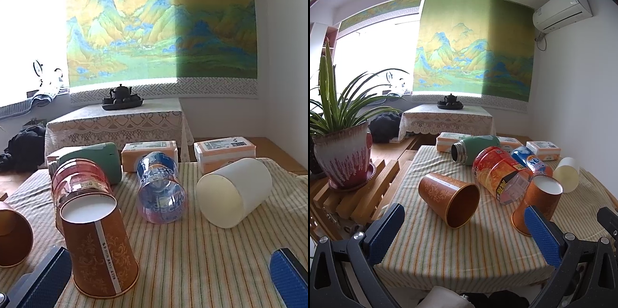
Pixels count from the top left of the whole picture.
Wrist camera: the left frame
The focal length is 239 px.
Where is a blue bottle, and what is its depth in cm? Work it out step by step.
Pixel: (161, 192)
Edges: (139, 188), (183, 188)
Span in the image = 183 - 139 = 44 px
True span ≈ 5.5 cm
Distance = focal length * true span / span in the image = 239 * 5.5 / 44 = 29.9 cm
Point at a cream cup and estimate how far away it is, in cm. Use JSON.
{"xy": [233, 192], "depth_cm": 27.2}
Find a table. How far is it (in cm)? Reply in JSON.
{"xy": [208, 283], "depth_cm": 22.0}
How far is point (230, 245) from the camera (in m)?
0.27
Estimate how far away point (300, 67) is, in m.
1.12
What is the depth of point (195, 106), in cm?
174.7
